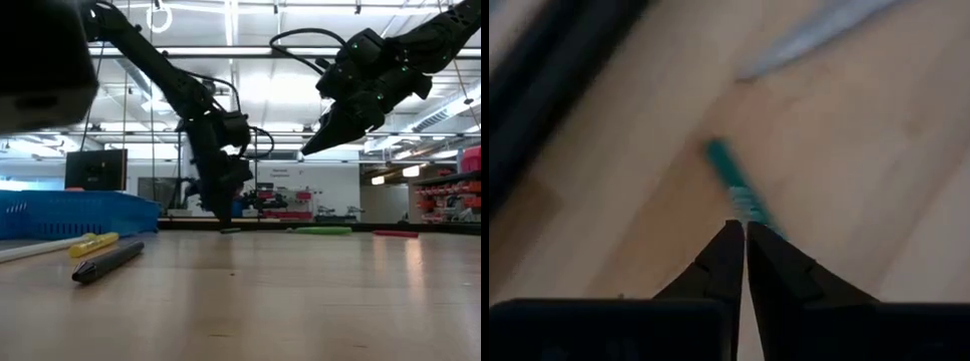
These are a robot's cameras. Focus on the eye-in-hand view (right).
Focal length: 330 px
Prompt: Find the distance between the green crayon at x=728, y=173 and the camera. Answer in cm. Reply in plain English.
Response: The z-distance from the camera to the green crayon at x=728, y=173 is 12.3 cm.

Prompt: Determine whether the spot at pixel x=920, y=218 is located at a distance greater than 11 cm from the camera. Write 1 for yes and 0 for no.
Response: 1

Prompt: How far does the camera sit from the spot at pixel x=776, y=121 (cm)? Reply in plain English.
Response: The spot at pixel x=776, y=121 lies at roughly 12.6 cm from the camera.

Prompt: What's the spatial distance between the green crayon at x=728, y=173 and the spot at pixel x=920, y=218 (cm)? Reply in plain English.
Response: The spot at pixel x=920, y=218 lies at a distance from the green crayon at x=728, y=173 of about 8.2 cm.

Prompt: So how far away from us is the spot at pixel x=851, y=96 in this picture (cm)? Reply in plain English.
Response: Looking through the camera, the spot at pixel x=851, y=96 is about 13.0 cm away.

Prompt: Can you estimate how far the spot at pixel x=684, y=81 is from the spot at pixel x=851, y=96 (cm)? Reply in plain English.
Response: A straight line from the spot at pixel x=851, y=96 to the spot at pixel x=684, y=81 would be 6.6 cm long.

